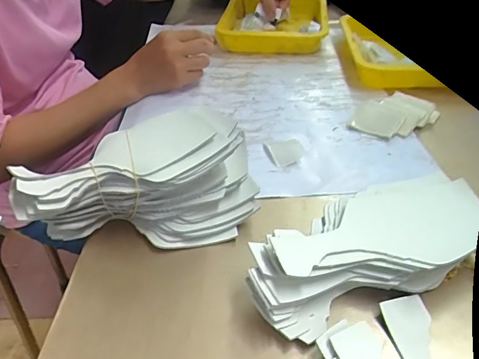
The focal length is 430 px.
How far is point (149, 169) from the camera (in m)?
0.372
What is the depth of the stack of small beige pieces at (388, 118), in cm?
54.8
